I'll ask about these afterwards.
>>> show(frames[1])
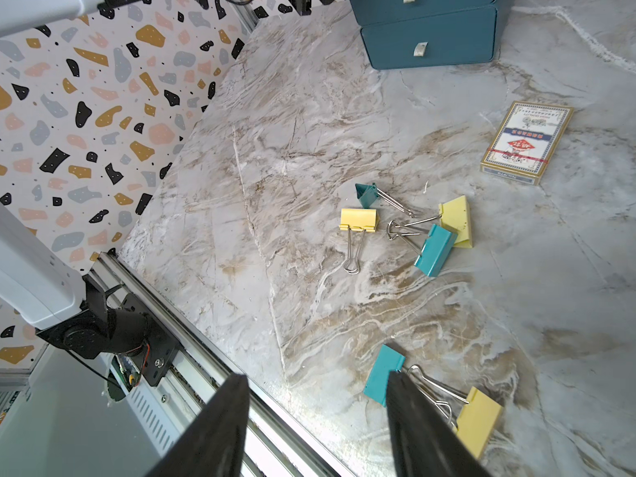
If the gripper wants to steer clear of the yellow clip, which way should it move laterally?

left

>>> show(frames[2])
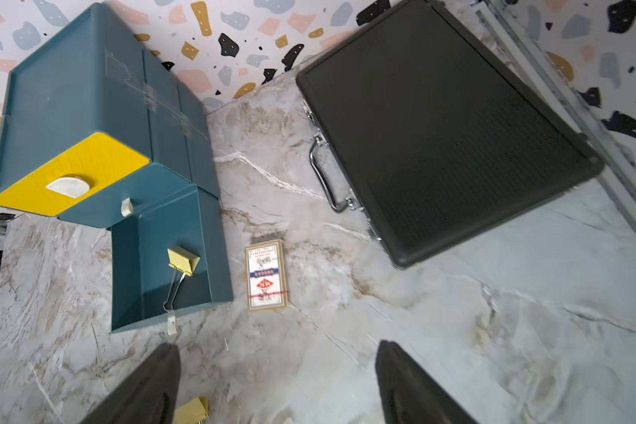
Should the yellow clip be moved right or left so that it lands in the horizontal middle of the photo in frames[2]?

right

